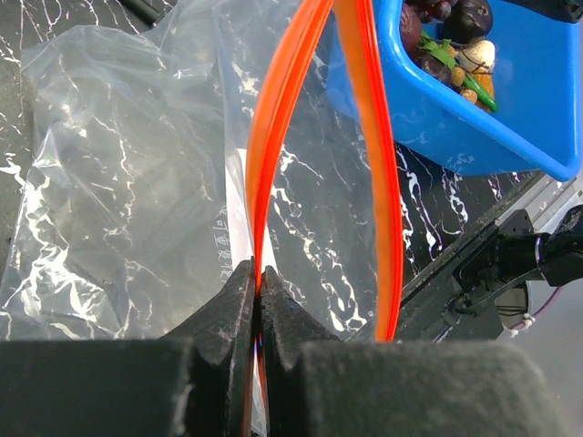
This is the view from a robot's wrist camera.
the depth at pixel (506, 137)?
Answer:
38.8 centimetres.
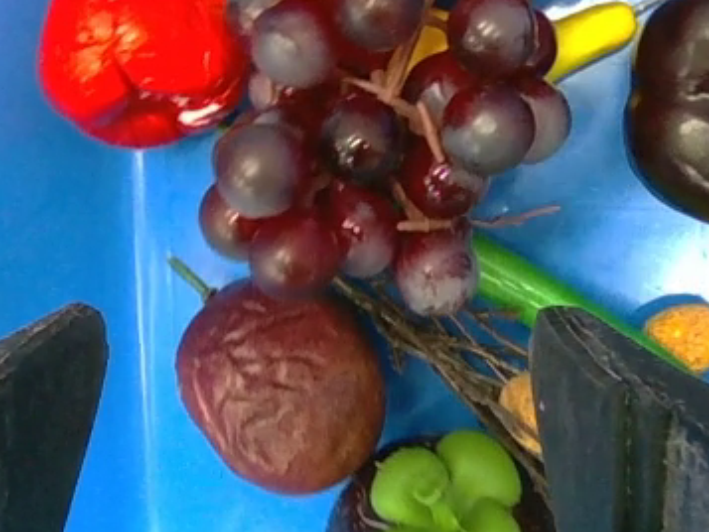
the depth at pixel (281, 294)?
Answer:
19.1 centimetres.
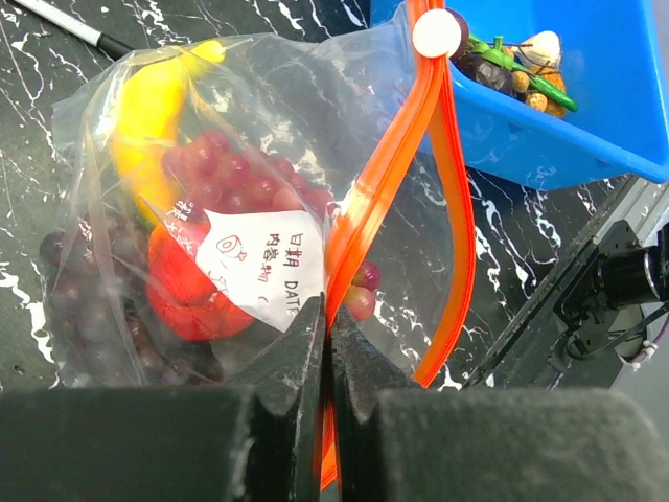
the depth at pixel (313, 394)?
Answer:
8.3 centimetres.
